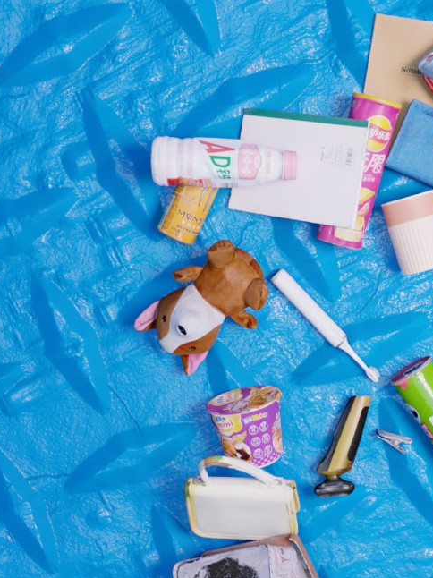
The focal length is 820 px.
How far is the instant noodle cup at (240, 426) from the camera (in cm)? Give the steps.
Edge pixels: (259, 385), (258, 466)
Physical size parallel to the image plane: about 12.0 cm
Apparent size = sqrt((259 - 258)^2 + (466 - 385)^2) = 81 px
Distance from the camera = focal length * physical size / apparent size = 820 * 12.0 / 81 = 121.5 cm
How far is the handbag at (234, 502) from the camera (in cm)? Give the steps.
Edge pixels: (184, 496), (298, 497)
Physical size parallel to the image plane: about 16.8 cm
Apparent size = sqrt((298 - 184)^2 + (497 - 496)^2) = 114 px
Distance from the camera = focal length * physical size / apparent size = 820 * 16.8 / 114 = 120.8 cm
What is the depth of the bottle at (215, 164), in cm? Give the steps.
Edge pixels: (151, 160), (296, 165)
Physical size parallel to the image plane: about 20.2 cm
Apparent size = sqrt((296 - 151)^2 + (165 - 160)^2) = 145 px
Distance from the camera = focal length * physical size / apparent size = 820 * 20.2 / 145 = 114.2 cm
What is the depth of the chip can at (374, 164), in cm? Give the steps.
Edge pixels: (378, 97), (339, 246)
Physical size parallel to the image plane: about 21.8 cm
Apparent size = sqrt((378 - 339)^2 + (246 - 97)^2) = 154 px
Distance from the camera = focal length * physical size / apparent size = 820 * 21.8 / 154 = 116.1 cm
